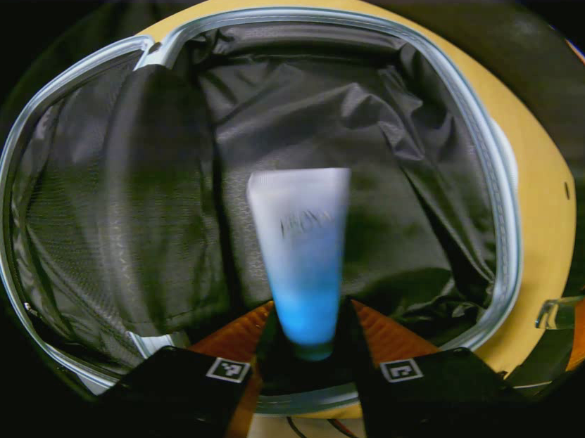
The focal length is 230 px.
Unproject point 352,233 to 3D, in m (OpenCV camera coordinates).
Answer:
(0.043, 0.012, 0.159)

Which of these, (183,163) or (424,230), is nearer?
(183,163)

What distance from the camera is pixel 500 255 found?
0.11 metres

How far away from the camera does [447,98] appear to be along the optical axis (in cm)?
13.0

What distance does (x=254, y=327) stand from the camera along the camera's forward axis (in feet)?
0.35

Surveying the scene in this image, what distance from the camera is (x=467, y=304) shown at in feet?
0.41

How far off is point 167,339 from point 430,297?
0.603 ft

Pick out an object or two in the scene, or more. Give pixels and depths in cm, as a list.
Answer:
- suitcase (499, 190): 11.0 cm
- tube (300, 253): 7.8 cm

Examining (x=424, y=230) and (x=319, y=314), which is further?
(x=424, y=230)

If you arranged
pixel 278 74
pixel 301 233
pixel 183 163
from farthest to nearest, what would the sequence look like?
pixel 278 74
pixel 183 163
pixel 301 233

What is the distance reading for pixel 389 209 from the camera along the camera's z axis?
0.16 m

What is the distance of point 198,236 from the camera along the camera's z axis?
11.1cm

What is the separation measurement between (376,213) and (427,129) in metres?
0.10

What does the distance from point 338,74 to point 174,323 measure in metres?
0.24

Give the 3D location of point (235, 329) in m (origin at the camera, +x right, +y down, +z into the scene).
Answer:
(-0.031, 0.065, 0.102)

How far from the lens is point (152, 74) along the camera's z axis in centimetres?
8.2

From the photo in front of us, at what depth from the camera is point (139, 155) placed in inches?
3.25

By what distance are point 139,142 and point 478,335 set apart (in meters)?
0.24
